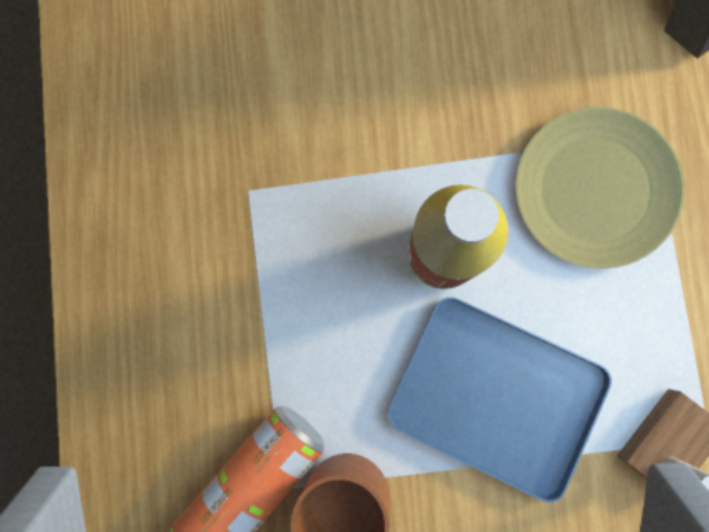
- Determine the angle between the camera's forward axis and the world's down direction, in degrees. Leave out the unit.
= 7
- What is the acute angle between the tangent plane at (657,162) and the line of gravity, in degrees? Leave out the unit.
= 66
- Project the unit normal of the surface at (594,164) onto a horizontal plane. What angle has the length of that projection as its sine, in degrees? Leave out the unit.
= 0
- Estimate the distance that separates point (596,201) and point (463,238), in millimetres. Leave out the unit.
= 235
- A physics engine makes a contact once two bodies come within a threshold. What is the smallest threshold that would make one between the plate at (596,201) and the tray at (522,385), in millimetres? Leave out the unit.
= 67
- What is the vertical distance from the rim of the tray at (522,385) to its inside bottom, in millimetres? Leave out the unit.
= 14
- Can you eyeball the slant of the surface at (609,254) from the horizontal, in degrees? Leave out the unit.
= 25
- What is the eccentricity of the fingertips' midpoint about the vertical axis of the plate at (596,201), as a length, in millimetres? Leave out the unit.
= 239
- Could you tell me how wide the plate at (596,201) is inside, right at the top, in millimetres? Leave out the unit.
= 135
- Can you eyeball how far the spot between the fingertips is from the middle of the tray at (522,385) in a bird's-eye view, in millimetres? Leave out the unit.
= 96
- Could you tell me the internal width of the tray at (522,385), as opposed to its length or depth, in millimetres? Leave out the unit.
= 116
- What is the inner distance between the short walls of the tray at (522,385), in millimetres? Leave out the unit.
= 152
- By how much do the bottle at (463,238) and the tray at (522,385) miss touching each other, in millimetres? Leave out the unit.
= 7
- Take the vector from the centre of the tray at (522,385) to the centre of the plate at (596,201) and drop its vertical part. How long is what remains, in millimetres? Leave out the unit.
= 196
